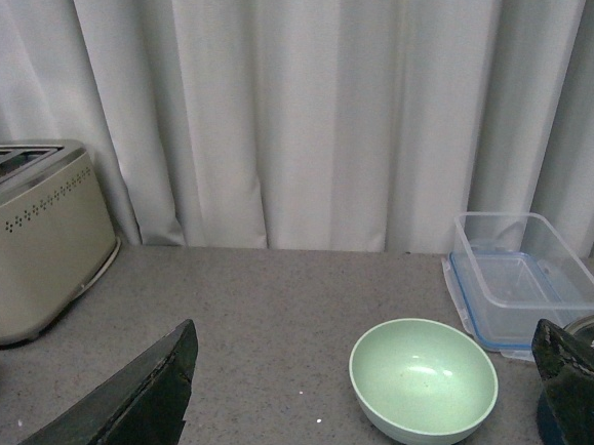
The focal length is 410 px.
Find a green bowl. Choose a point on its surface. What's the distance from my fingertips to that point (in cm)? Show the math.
Where the fingertips would meet: at (355, 330), depth ≈ 10.0 cm
Green bowl: at (424, 382), depth ≈ 42.6 cm
Ahead = object depth − fingertip depth = 42.6 − 10.0 = 32.6 cm
Right of the fingertips ≈ 9.7 cm
Down from the fingertips ≈ 12.9 cm
Total distance = √(ahead² + right² + down²) = √(32.6² + 9.7² + 12.9²) = 36.4 cm
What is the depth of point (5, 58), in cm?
55.8
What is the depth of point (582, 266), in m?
0.50
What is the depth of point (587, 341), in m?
0.38
